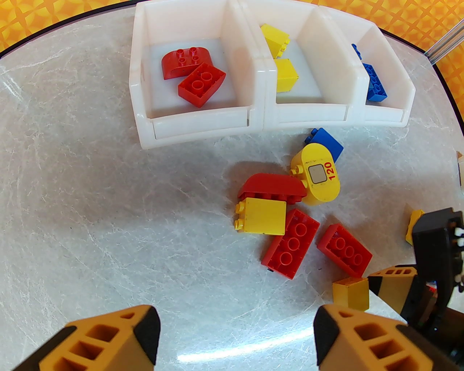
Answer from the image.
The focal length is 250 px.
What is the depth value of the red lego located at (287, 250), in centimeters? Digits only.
22.8
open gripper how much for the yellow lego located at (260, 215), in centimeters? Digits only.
3.1
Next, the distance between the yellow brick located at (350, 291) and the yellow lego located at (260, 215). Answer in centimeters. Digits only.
13.0
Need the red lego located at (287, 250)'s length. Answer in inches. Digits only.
2.5
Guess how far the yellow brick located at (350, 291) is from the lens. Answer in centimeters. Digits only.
21.7
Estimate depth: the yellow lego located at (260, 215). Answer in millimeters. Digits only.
218
